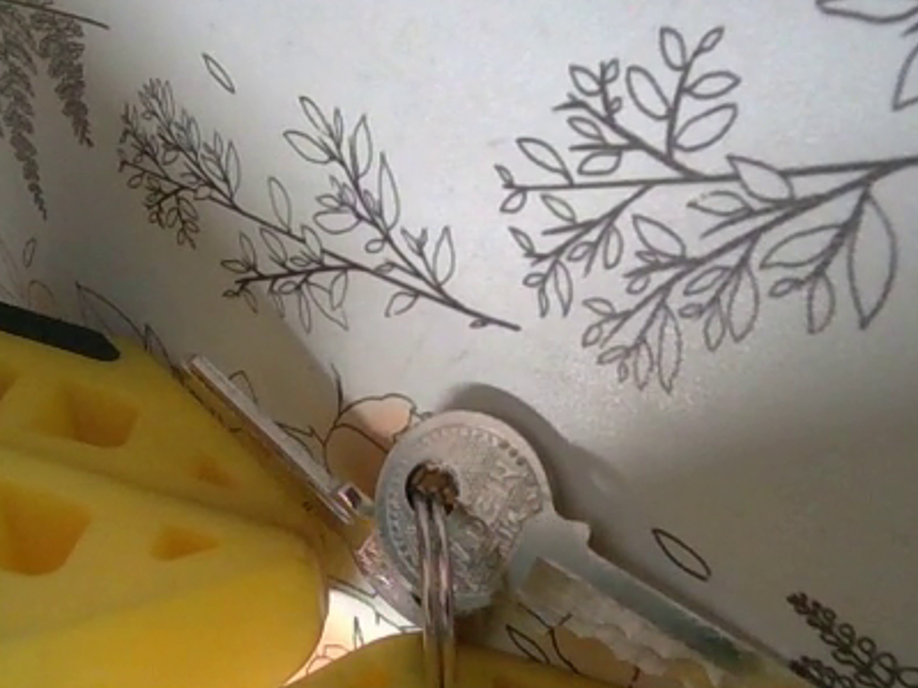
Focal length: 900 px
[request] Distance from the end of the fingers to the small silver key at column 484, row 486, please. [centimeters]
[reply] 2.6 cm
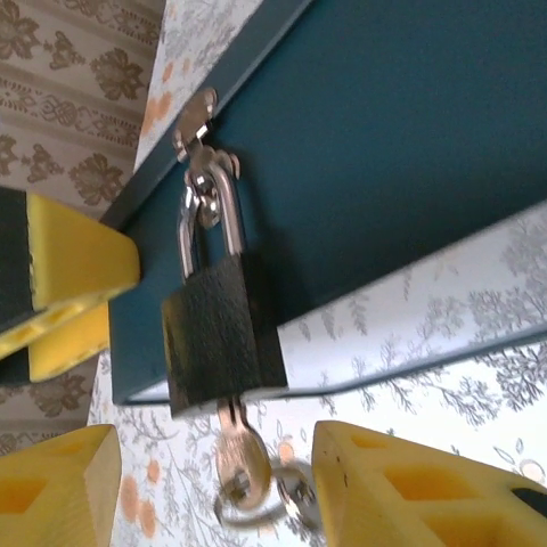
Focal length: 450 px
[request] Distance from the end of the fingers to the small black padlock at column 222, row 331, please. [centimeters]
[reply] 2.4 cm
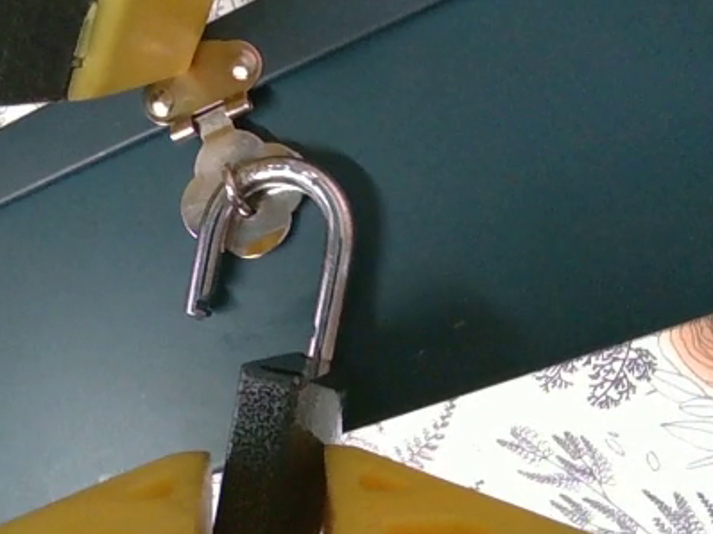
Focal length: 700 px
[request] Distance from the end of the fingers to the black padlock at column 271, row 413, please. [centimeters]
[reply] 1.9 cm
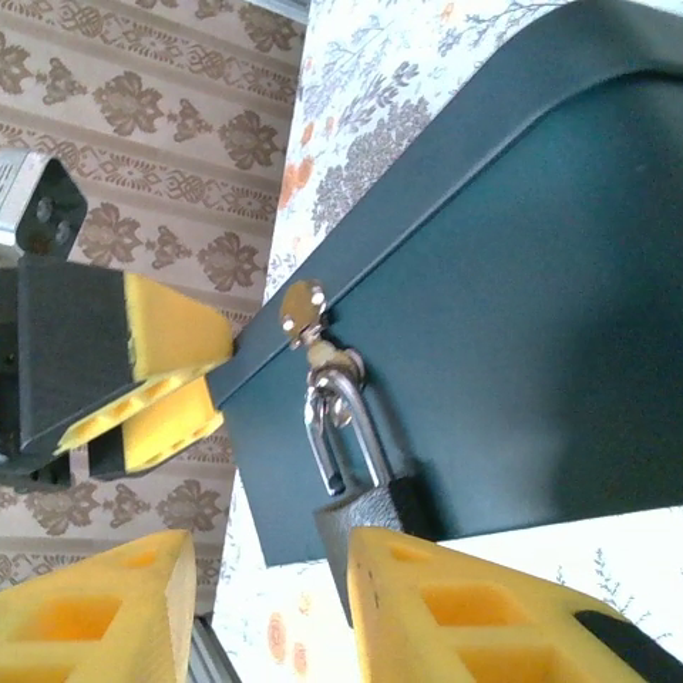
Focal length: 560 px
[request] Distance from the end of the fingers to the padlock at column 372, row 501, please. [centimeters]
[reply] 3.1 cm
